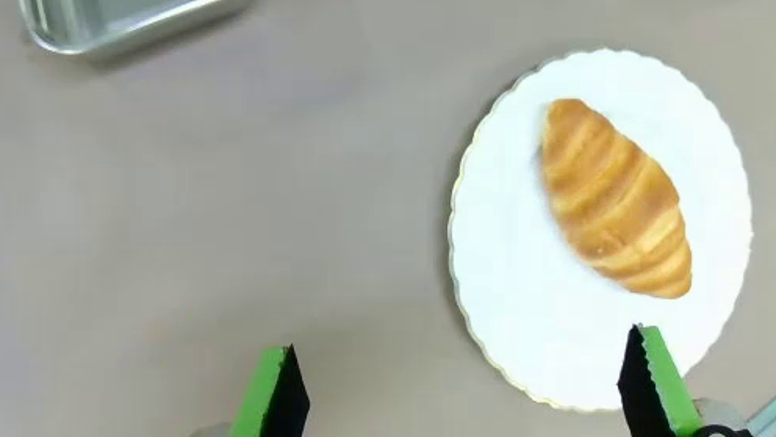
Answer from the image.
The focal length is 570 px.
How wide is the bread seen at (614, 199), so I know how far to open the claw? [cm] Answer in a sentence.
It measures about 7.1 cm.
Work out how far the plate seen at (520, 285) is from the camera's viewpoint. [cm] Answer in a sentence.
It's about 31.8 cm away.
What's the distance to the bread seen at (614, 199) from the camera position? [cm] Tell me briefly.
29.8 cm or so.
